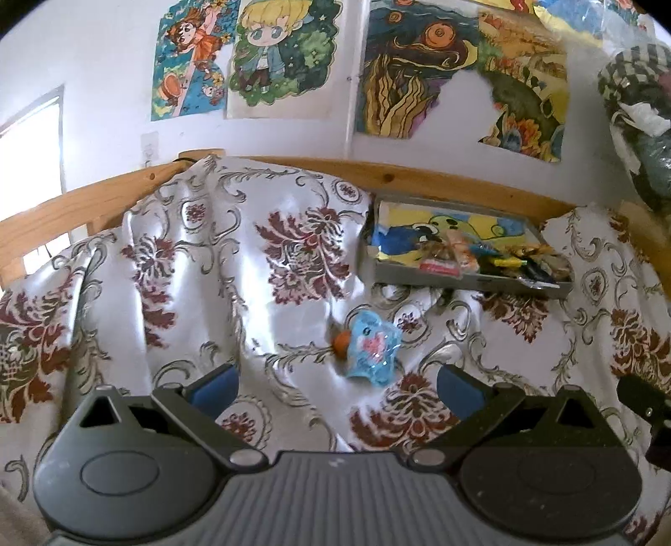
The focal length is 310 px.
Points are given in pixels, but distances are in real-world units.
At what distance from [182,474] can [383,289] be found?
425 mm

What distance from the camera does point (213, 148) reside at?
668mm

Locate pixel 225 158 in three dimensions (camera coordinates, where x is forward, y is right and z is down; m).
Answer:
(0.500, -0.204, -0.241)

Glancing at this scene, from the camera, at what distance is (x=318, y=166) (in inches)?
23.99

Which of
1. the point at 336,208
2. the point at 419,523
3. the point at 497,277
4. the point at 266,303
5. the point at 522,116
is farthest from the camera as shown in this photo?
the point at 522,116

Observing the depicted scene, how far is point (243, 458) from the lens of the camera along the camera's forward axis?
59 millimetres

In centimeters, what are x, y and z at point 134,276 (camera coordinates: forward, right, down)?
(27.8, -21.6, -1.5)

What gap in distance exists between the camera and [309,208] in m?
0.49

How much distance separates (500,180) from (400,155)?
25.0 cm

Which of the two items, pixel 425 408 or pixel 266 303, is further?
pixel 266 303

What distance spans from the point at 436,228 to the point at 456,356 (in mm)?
298

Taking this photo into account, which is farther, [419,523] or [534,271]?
[534,271]

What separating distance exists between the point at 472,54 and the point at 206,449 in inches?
31.60

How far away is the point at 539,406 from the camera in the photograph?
0.08 m

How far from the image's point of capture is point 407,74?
21.89 inches

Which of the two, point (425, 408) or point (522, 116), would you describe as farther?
point (522, 116)

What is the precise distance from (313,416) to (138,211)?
0.38 m

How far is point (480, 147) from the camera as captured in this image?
0.61 meters

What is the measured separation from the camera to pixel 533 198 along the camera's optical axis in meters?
0.58

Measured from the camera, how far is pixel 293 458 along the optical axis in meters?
0.06

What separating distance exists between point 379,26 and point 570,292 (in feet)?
2.23

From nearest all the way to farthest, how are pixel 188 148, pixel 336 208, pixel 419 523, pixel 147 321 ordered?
pixel 419 523
pixel 147 321
pixel 336 208
pixel 188 148

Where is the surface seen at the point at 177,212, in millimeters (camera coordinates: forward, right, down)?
(397, -233, -114)
